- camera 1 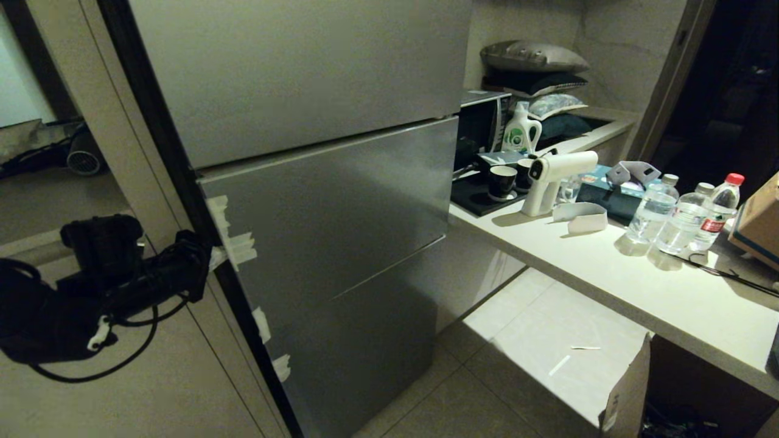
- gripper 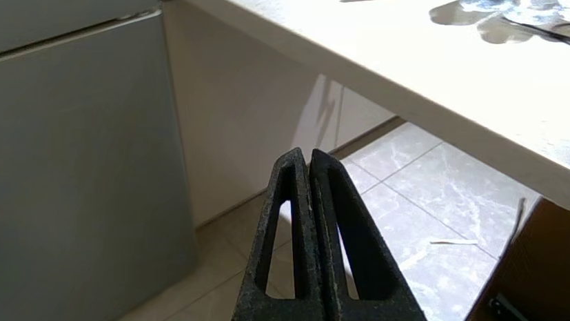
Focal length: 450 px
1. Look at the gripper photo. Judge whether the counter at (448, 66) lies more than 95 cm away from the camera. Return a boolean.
false
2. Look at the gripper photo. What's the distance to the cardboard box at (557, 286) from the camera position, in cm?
It's 112.3 cm away.
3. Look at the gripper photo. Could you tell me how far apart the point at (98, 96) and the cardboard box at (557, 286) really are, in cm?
115.6 cm or so.
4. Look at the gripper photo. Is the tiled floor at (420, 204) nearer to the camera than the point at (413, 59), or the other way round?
Closer: the point at (413, 59)
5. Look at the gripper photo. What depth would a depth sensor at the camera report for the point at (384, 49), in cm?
The depth is 58.5 cm.
